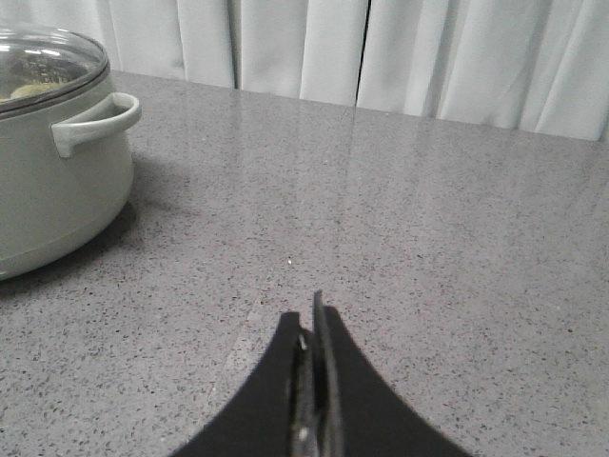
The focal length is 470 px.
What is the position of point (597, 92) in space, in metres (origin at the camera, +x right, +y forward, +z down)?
(0.405, 0.647, -0.171)

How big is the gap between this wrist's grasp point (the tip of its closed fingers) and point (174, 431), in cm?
19.5

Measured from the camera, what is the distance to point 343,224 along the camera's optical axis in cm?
46.0

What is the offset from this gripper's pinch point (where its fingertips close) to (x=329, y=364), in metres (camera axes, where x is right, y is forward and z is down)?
(0.002, -0.030, -0.005)

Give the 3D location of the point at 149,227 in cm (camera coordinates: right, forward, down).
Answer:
(-14.1, 43.6, 0.9)

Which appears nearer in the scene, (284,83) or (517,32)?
(517,32)

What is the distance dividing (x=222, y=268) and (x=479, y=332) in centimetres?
20.7

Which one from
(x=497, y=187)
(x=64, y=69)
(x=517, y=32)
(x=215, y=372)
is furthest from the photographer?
(x=517, y=32)

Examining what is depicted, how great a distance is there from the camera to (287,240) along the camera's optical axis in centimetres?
43.3

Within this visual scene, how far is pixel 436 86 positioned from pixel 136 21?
47.7cm

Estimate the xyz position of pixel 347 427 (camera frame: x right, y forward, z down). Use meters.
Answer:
(0.007, 0.067, 0.030)

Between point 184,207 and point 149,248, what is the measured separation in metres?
0.071

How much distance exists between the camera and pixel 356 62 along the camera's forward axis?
70.0cm

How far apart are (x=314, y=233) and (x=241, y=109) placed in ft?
1.052

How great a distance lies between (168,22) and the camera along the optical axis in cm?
73.5

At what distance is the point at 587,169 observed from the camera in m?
0.601

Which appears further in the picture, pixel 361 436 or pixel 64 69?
pixel 64 69

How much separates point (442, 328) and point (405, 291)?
1.70 inches

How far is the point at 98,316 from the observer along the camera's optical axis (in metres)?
0.340

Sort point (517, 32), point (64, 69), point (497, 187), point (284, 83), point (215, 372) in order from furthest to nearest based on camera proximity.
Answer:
point (284, 83), point (517, 32), point (497, 187), point (64, 69), point (215, 372)

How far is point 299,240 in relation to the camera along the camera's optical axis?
43.4 centimetres

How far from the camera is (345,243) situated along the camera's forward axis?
0.435 meters

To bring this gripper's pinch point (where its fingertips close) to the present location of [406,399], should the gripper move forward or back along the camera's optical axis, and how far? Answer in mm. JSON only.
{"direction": "forward", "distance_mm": 183}

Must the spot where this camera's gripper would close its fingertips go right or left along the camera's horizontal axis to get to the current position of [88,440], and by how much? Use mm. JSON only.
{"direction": "left", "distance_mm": 122}

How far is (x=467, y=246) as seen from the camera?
1.455 ft

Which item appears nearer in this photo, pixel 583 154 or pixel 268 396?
pixel 268 396

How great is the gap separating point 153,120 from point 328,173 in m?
0.263
